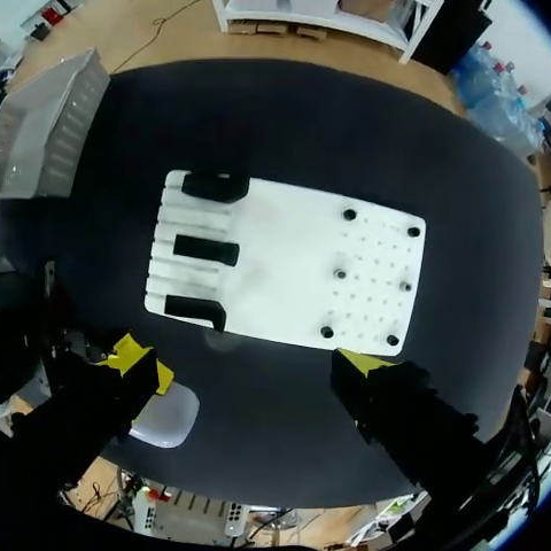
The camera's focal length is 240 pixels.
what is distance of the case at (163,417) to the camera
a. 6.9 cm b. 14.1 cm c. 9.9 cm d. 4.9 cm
c

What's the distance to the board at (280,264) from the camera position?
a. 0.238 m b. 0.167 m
a

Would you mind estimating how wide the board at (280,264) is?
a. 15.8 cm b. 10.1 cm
a

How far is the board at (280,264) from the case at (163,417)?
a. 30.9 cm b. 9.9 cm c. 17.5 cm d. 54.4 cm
c

